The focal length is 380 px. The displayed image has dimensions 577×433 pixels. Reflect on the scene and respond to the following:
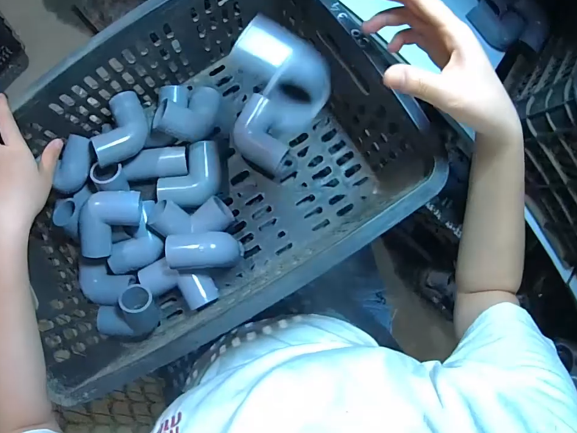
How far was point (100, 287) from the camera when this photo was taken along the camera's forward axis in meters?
0.433

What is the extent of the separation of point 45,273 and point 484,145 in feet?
1.623

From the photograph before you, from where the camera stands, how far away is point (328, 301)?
1.612 ft

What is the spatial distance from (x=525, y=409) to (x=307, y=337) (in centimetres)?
26.9

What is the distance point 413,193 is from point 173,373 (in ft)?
1.308

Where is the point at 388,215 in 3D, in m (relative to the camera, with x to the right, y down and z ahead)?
(0.084, 0.000, 0.307)

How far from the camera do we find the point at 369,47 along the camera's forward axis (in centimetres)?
32.2

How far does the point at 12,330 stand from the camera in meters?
0.258

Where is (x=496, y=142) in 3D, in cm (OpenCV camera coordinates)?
(16.9, -5.4, 26.3)

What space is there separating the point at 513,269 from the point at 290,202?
0.287 m

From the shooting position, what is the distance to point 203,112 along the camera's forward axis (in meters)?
0.451

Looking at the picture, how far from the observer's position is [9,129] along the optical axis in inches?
11.93

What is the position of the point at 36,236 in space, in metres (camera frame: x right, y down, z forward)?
(-0.327, 0.032, 0.413)

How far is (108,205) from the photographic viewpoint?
40.0cm

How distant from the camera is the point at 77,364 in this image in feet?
1.154

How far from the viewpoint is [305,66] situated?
266mm
